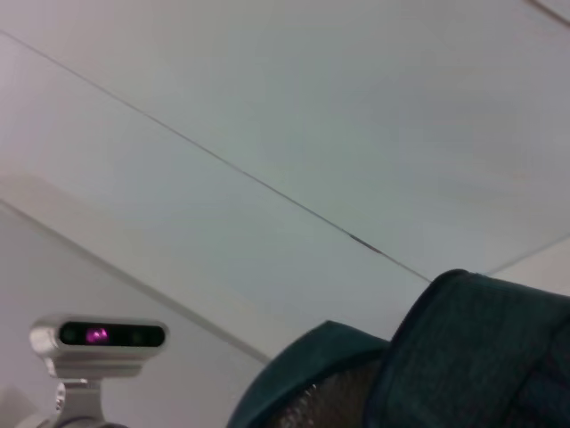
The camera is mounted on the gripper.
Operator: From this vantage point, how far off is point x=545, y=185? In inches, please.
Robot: 19.0
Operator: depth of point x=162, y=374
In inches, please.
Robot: 53.0
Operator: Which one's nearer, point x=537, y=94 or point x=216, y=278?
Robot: point x=537, y=94
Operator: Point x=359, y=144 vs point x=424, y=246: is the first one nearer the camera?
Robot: Yes.
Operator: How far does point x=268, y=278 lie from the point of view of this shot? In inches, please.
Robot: 35.5
